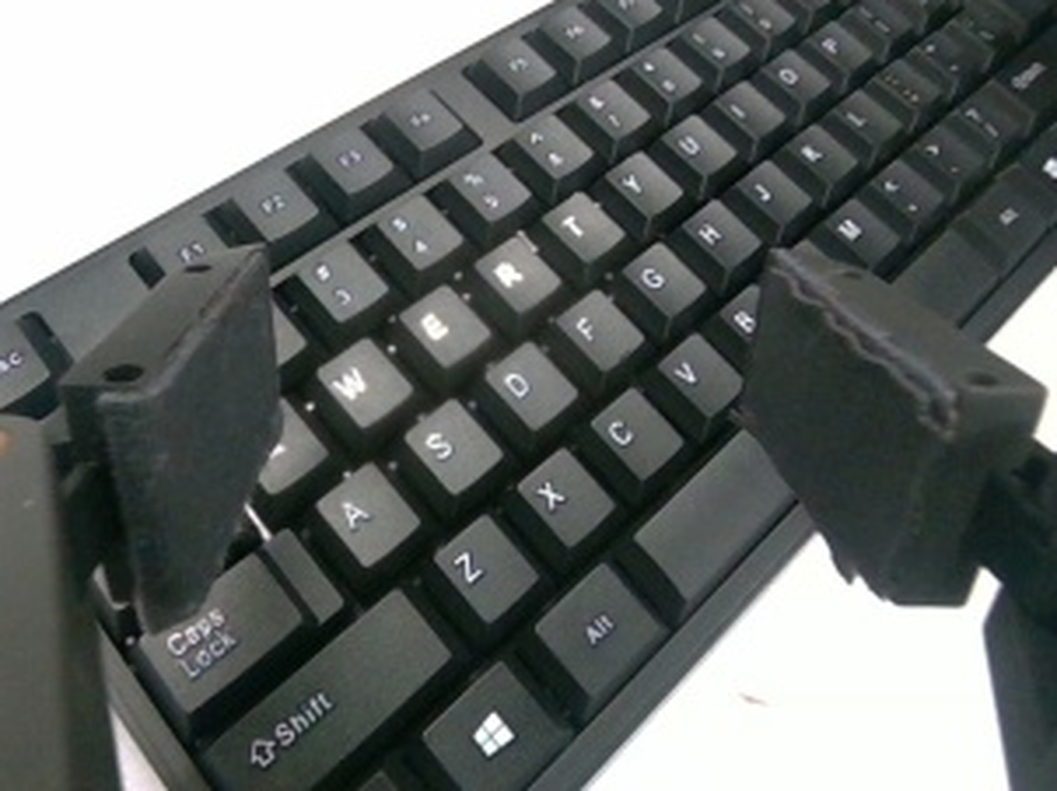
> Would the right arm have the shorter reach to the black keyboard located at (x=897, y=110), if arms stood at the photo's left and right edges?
yes
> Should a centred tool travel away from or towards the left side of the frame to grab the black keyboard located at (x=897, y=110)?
away from
